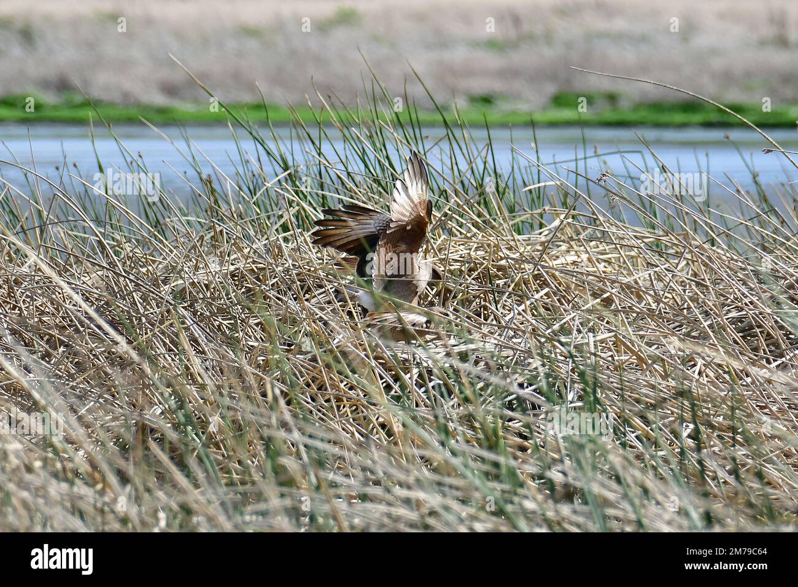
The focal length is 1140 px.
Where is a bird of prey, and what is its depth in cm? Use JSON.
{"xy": [386, 241], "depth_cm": 283.9}
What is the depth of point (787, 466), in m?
2.604
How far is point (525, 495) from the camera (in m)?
2.371
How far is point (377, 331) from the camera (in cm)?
298.3
